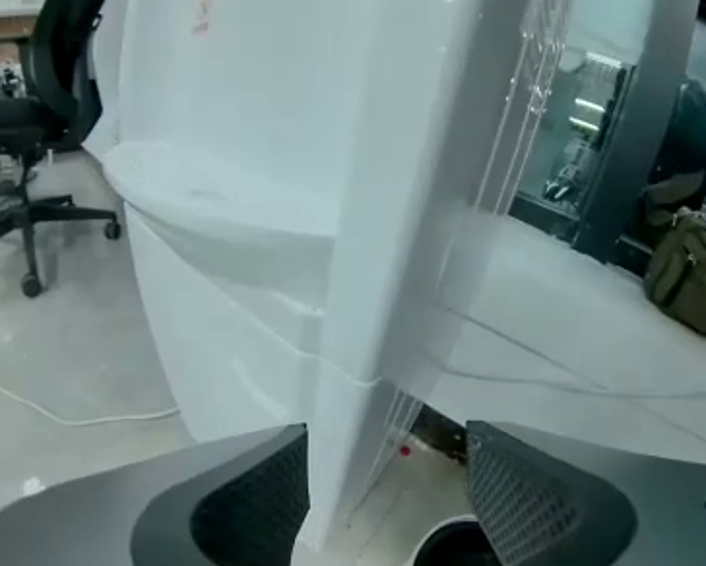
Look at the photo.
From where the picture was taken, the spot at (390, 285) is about ten centimetres away.
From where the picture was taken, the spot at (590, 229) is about forty-three centimetres away.
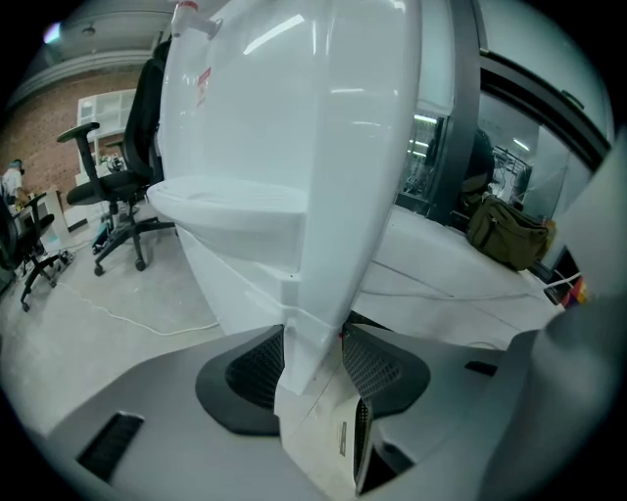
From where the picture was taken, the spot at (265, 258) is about nine centimetres away.
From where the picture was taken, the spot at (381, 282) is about thirty-six centimetres away.
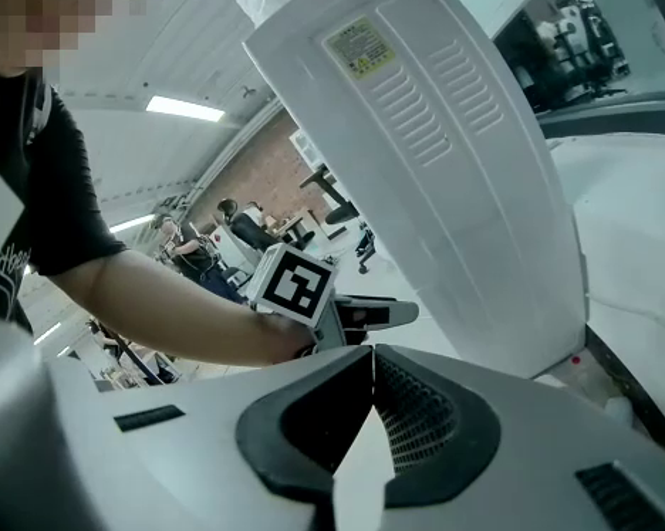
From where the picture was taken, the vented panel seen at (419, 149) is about twenty-two centimetres away.
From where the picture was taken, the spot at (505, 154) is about nineteen centimetres away.
